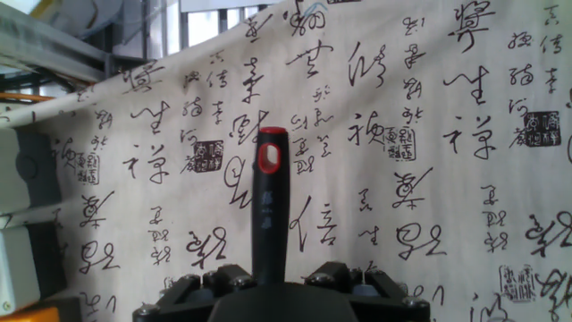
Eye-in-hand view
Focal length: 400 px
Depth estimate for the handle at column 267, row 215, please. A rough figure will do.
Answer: The handle at column 267, row 215 sits about 26 cm away.
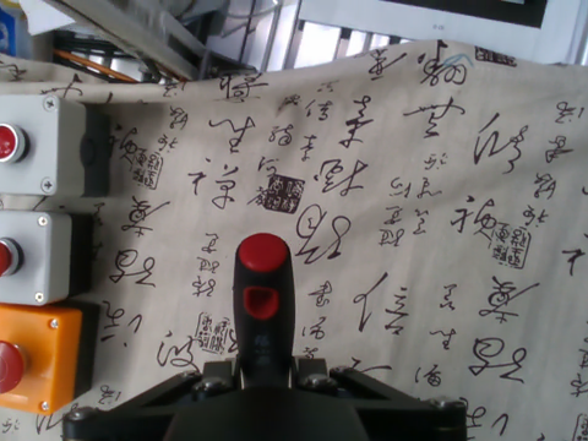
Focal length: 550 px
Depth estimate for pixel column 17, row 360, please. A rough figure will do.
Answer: Pixel column 17, row 360 sits about 42 cm away.
